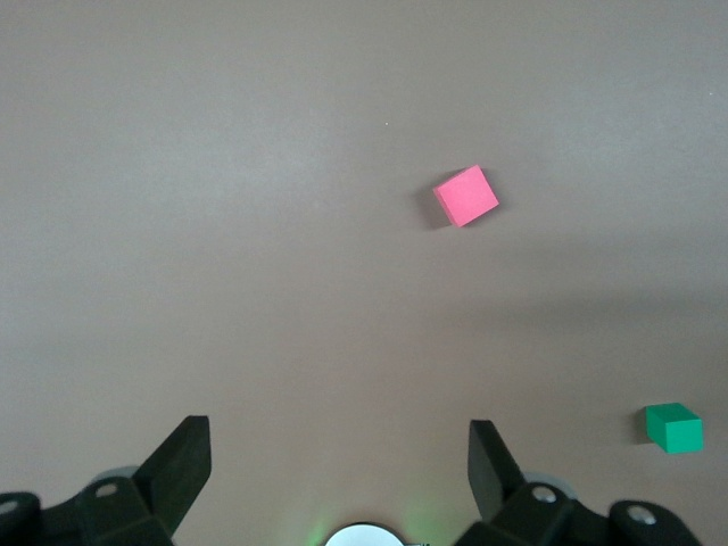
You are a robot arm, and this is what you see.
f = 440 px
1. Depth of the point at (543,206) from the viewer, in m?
0.621 m.
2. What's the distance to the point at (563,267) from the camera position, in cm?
The depth is 63.5 cm.
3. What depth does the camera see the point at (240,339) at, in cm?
Maybe 67.9 cm.
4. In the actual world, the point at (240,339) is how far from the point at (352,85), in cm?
I get 40.7 cm.
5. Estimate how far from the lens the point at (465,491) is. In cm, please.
It's 70.5 cm away.
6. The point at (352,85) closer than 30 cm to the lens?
No
